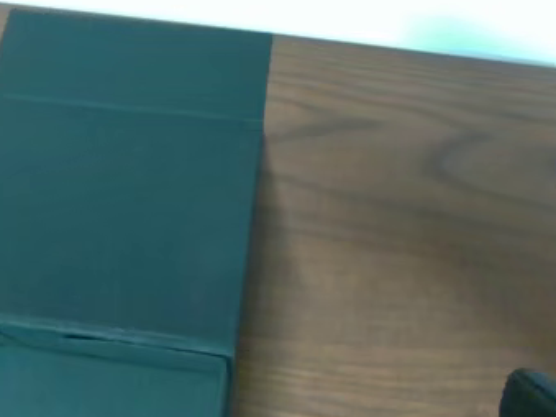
Prompt: Quick one: depth of the spot at pixel [274, 294]?
Response: 13.0 in.

Prompt: Quick one: depth of the spot at pixel [533, 337]?
Response: 13.1 in.

Prompt: Quick one: depth of the spot at pixel [448, 100]?
Response: 15.4 in.

Prompt: Quick one: depth of the spot at pixel [210, 363]?
Response: 9.7 in.

Prompt: Quick one: depth of the spot at pixel [297, 224]?
Response: 13.7 in.

Prompt: Quick one: depth of the spot at pixel [187, 150]?
Response: 13.4 in.

Prompt: What distance separates the spot at pixel [143, 168] from the camera?
Response: 12.8 in.

